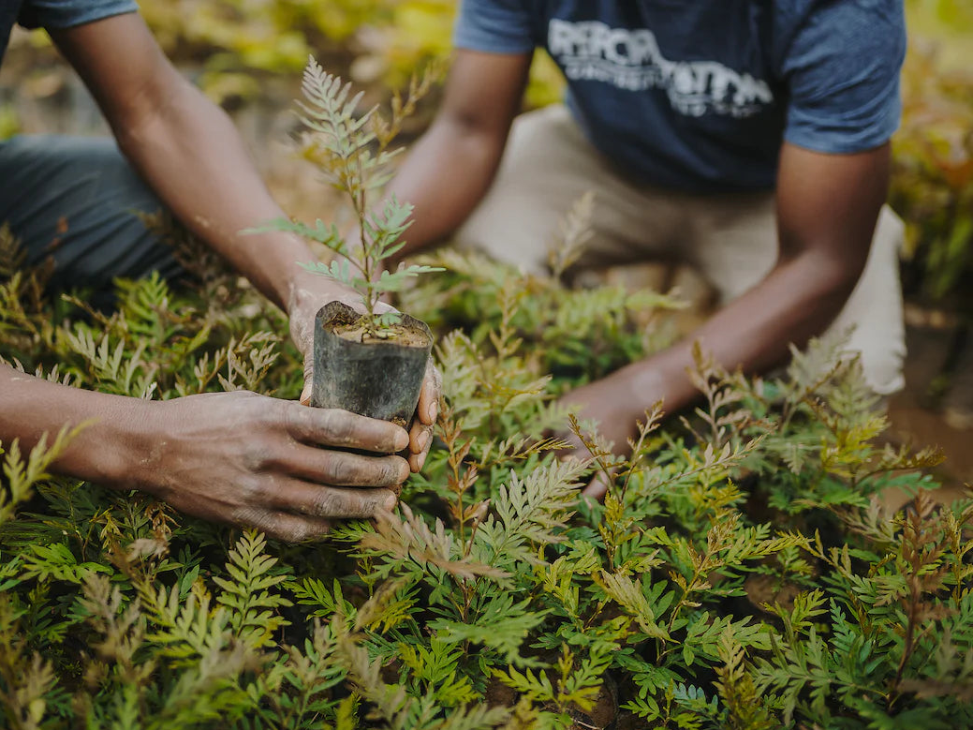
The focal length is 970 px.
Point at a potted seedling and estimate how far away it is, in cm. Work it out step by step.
Pixel: (373, 331)
Edge pixels: (316, 61), (376, 418)
Apparent size = √((376 − 316)² + (418 − 61)²) = 362 px
True size ≈ 23.6 cm
Depth = focal length × true size / apparent size = 970 × 23.6 / 362 = 63.2 cm
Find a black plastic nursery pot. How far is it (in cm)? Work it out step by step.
Pixel: (368, 365)
Edge pixels: (314, 344), (421, 387)
Apparent size = √((421 − 314)² + (387 − 344)²) = 115 px
True size ≈ 7.7 cm
Depth = focal length × true size / apparent size = 970 × 7.7 / 115 = 64.9 cm
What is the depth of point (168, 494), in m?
0.688
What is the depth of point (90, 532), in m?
0.696
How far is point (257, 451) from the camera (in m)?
0.664
